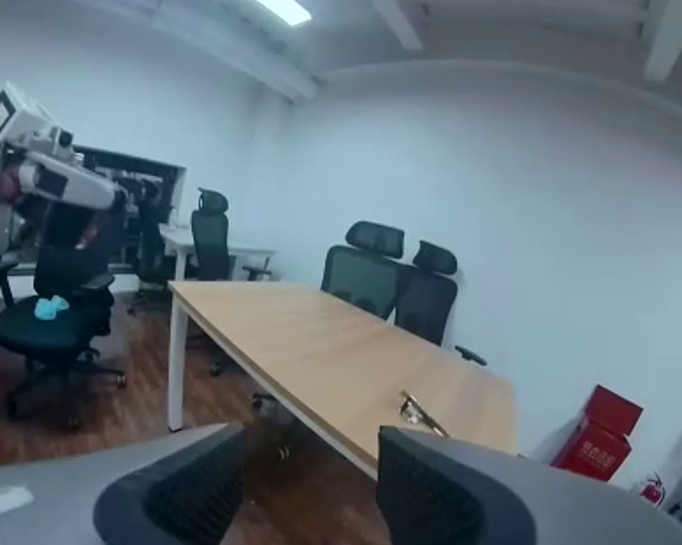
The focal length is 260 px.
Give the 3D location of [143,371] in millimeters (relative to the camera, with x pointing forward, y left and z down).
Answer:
(1045, 983, 471)

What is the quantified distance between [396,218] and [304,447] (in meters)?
1.386

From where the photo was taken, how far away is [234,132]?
2.197m

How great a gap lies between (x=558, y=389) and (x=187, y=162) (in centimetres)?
301.9

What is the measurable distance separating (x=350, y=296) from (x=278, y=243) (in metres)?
1.154

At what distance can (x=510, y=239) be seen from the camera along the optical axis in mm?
1306

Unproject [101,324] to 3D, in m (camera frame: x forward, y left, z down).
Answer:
(0.751, 0.894, 0.167)

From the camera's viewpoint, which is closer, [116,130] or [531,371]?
[531,371]

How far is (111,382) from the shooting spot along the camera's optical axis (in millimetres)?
886

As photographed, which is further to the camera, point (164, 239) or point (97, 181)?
point (164, 239)

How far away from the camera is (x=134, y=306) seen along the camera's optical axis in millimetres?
1632

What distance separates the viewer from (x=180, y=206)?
2036mm

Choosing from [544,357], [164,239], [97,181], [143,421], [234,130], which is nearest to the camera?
[97,181]

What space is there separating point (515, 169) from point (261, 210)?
1.942m

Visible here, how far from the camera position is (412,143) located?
1.618 m

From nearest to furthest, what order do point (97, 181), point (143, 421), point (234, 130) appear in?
point (97, 181)
point (143, 421)
point (234, 130)

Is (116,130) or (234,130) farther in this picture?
(234,130)

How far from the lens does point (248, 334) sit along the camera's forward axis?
608mm

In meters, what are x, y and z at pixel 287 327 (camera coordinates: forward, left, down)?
(0.734, 0.154, 0.158)

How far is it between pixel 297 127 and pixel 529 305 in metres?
2.152

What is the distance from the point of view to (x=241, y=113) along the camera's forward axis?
7.180 feet

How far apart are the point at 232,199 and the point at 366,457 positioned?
2.461m

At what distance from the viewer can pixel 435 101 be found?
151.9cm
